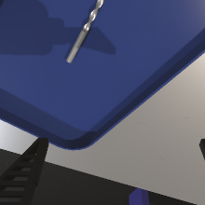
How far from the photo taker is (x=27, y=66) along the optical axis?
21.2 centimetres

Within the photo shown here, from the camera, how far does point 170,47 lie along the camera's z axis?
194 mm

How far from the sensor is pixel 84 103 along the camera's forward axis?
238 mm

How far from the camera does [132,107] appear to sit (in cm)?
22.5

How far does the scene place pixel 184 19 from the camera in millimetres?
178

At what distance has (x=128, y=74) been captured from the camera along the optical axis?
0.698ft

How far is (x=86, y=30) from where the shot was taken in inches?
7.24

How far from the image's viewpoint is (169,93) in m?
0.229
